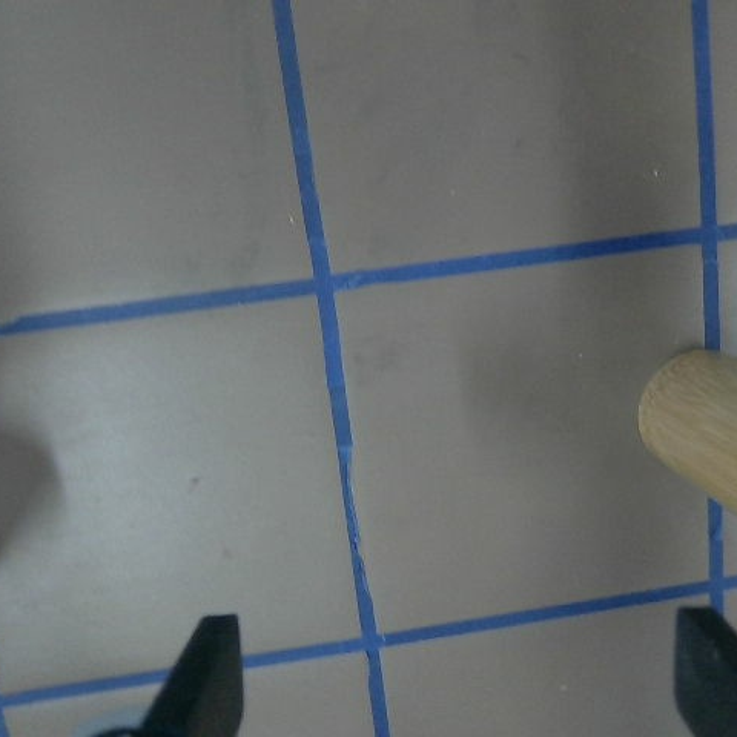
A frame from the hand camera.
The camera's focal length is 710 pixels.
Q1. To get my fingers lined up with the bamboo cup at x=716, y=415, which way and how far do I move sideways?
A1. right 0.152 m

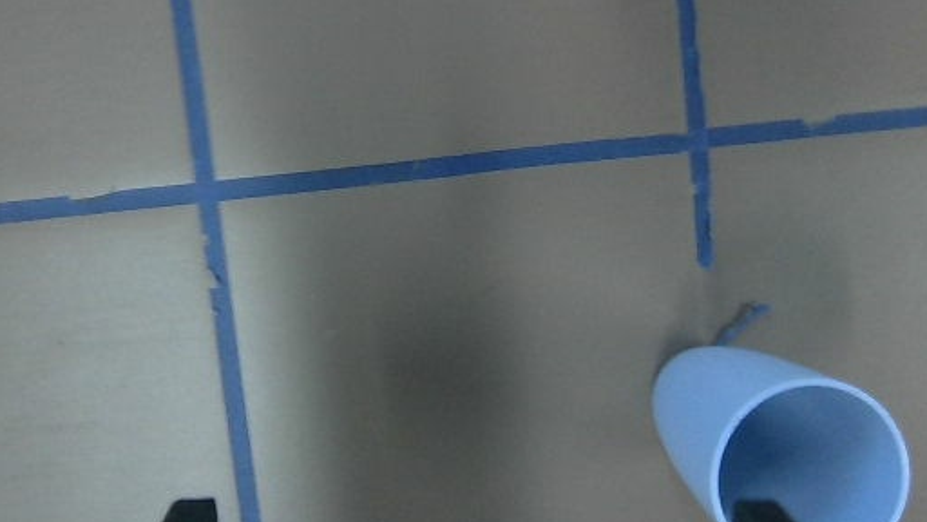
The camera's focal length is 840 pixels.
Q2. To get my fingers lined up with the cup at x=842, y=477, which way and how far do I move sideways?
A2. right 0.197 m

